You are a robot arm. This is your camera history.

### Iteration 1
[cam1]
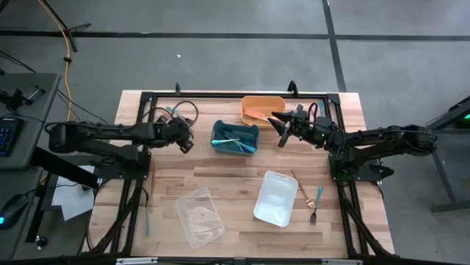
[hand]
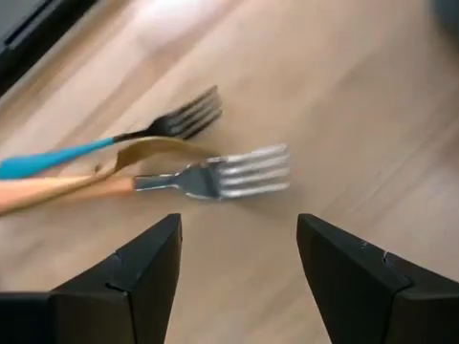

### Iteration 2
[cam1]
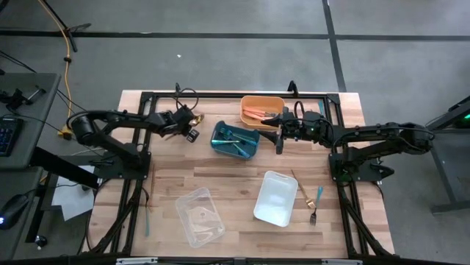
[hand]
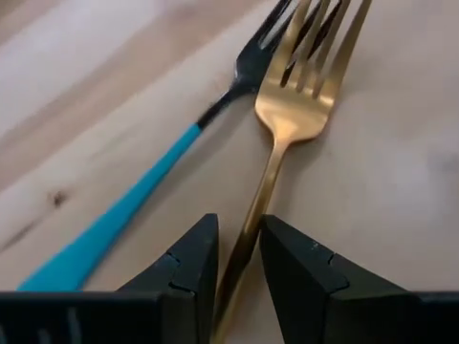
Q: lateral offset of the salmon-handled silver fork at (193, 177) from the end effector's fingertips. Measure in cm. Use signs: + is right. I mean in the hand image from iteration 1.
-2.4
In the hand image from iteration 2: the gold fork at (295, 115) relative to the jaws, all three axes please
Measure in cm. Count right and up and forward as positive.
[+1.6, +3.9, +0.6]
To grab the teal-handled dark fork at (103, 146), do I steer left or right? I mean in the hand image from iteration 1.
left
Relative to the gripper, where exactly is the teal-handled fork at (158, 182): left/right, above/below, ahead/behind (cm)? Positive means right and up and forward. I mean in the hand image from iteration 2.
[-3.0, +1.6, +0.4]
